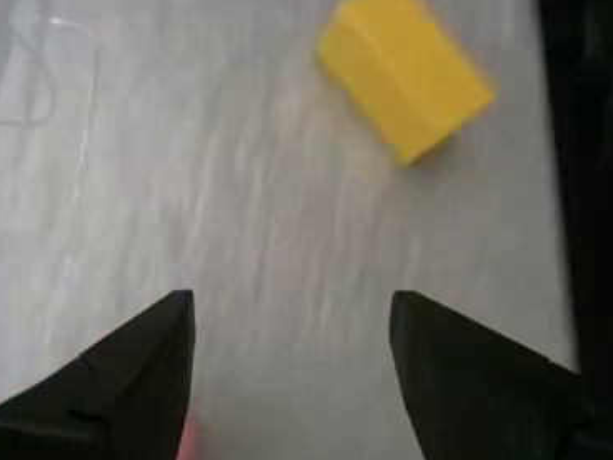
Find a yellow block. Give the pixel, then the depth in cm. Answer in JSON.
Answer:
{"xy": [405, 69], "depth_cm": 19.6}

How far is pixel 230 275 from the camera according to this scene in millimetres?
189

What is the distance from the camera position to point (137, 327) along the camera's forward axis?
0.08 m

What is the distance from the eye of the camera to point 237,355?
183mm

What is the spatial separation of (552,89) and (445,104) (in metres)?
0.09

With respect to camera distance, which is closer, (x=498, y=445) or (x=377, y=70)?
(x=498, y=445)

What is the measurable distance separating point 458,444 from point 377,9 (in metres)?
0.16

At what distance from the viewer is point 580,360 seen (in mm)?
228

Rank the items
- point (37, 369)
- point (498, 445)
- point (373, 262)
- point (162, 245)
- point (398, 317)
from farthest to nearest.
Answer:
point (373, 262) > point (162, 245) > point (37, 369) > point (398, 317) > point (498, 445)

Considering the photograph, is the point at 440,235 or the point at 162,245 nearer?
the point at 162,245

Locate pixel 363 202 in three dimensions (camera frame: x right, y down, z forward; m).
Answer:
(0.021, -0.011, 0.214)

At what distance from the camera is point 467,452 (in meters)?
0.08

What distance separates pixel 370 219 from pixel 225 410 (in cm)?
8.9

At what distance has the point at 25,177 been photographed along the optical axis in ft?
0.57

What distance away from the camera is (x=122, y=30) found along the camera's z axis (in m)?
0.20

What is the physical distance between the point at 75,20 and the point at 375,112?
0.12 m

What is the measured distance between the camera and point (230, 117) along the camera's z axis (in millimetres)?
204

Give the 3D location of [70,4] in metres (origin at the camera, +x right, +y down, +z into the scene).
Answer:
(-0.089, -0.086, 0.193)
